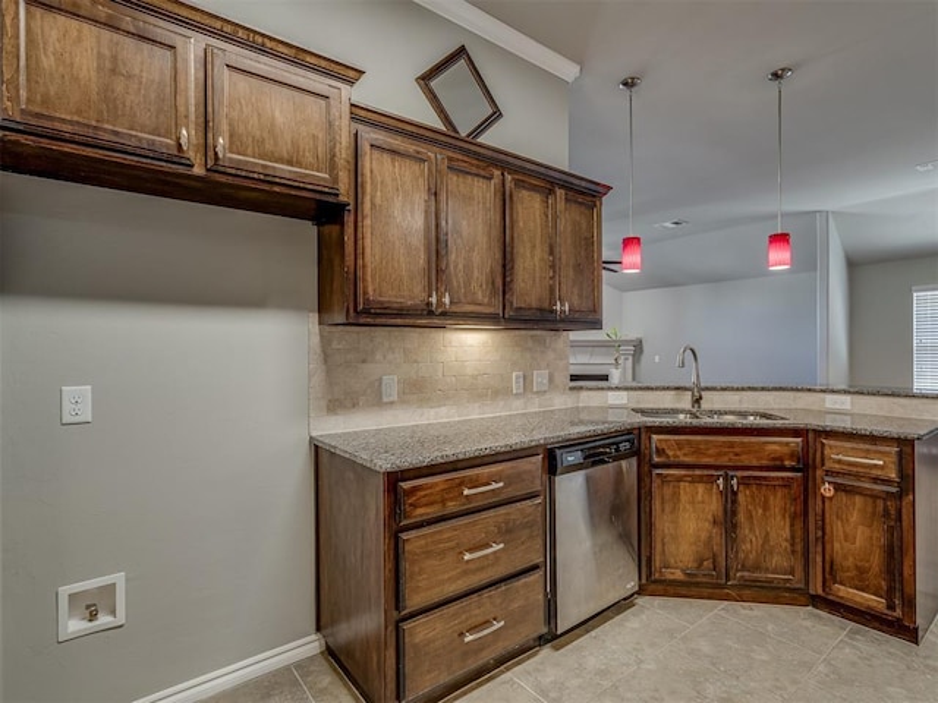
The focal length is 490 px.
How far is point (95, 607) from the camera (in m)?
1.64
